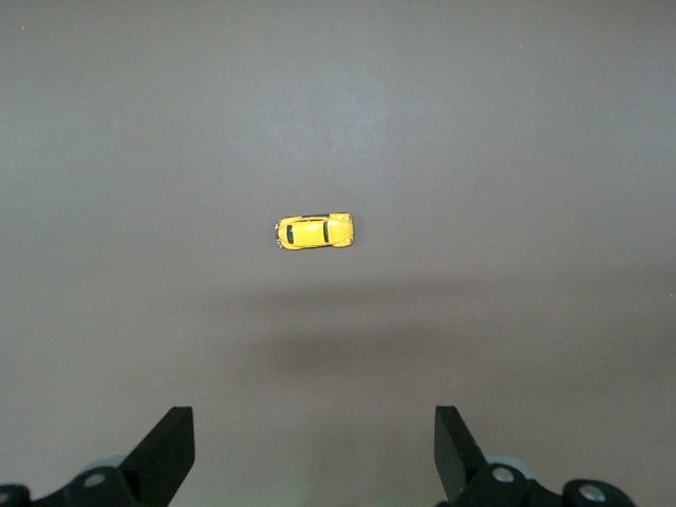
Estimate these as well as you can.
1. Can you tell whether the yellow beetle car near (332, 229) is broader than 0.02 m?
yes
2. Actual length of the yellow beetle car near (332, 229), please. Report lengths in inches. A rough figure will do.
4 in
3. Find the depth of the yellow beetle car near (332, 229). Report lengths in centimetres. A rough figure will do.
57 cm
